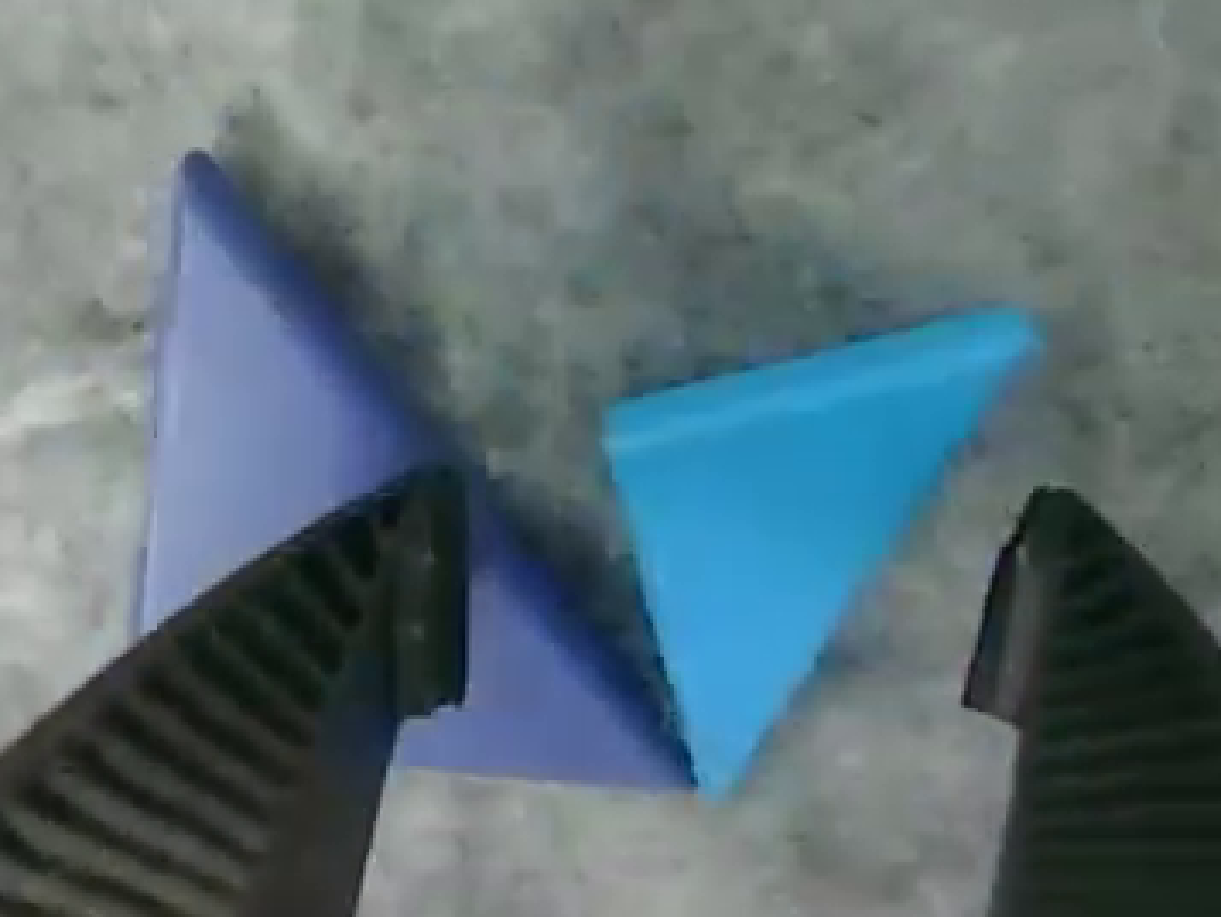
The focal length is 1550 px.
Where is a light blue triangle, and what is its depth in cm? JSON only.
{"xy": [798, 480], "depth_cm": 12.0}
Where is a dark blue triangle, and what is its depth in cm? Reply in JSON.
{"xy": [285, 443], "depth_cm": 12.6}
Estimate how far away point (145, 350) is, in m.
0.132
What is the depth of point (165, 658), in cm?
10.0
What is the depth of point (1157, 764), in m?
0.093
